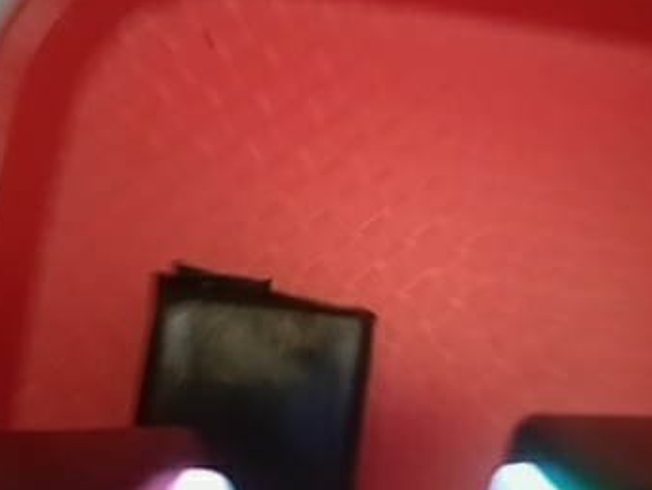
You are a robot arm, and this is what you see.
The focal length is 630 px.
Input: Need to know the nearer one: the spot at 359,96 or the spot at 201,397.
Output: The spot at 201,397.
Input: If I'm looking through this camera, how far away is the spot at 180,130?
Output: 5.8in.
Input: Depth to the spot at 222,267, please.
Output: 5.6in.
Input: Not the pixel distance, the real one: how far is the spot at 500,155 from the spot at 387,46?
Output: 1.4in.
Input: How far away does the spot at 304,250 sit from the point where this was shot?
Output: 5.6in.
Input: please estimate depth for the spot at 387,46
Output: 5.8in.
